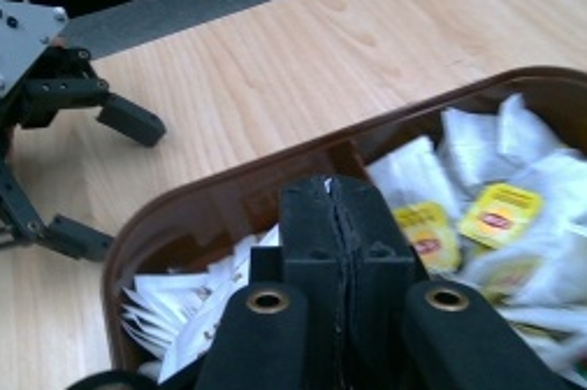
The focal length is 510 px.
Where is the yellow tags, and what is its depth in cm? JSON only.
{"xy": [502, 214], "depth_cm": 22.2}
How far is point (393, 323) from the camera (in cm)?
7.8
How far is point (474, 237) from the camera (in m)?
0.22
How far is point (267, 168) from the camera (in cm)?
23.7
